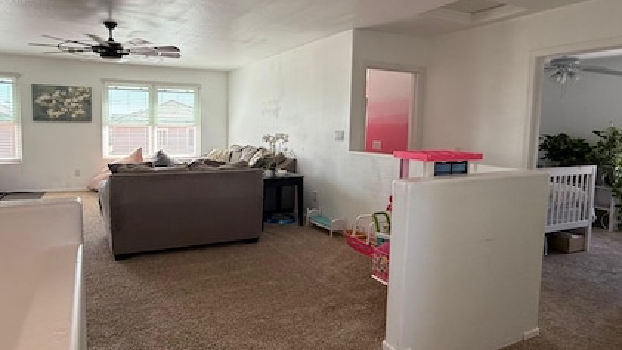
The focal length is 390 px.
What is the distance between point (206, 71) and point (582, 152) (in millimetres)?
6374

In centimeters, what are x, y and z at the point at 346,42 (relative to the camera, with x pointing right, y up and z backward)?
(38, 154, -445)

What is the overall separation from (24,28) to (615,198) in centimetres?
775

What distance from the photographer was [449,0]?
10.9 feet

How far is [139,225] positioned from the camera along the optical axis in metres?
3.44

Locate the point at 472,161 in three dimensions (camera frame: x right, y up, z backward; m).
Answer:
(1.04, 0.10, -2.67)

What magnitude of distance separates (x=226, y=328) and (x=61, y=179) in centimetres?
563

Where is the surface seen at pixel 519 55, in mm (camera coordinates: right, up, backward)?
(1976, 1165, -3915)

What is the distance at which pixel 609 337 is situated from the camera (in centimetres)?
281

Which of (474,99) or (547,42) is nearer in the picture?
(547,42)

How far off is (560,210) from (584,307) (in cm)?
140

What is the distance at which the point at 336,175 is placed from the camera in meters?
4.72

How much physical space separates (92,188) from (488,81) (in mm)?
6348

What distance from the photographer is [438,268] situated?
7.24ft

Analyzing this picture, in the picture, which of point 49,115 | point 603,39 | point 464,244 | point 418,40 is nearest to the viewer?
point 464,244

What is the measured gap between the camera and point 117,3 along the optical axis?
3.28m

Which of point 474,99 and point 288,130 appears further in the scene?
point 288,130

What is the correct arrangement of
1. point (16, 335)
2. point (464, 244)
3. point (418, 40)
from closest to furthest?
point (16, 335) < point (464, 244) < point (418, 40)

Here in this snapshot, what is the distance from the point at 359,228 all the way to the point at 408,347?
2.14 m

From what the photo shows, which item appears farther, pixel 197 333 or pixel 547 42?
pixel 547 42

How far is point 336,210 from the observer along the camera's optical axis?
4747mm

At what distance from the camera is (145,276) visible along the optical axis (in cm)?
308

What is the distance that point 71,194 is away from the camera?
20.7ft
